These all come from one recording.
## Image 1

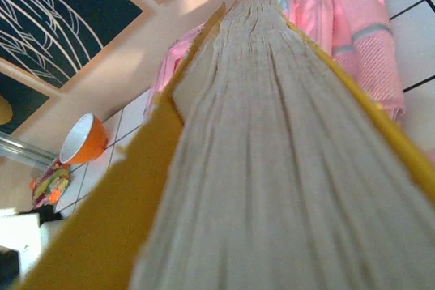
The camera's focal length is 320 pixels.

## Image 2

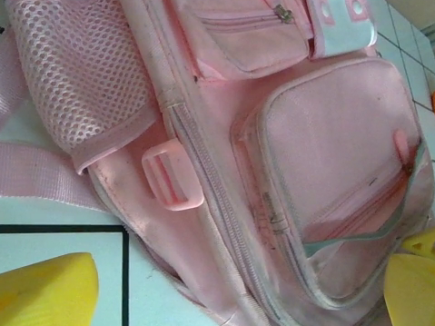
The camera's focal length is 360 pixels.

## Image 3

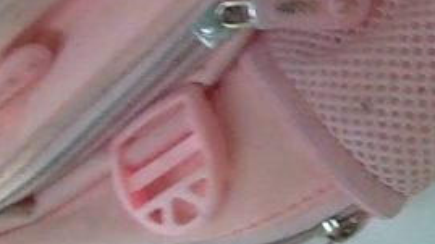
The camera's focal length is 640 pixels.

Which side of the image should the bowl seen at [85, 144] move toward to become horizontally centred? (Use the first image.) right
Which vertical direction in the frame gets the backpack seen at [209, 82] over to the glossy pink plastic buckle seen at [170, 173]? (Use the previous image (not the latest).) down
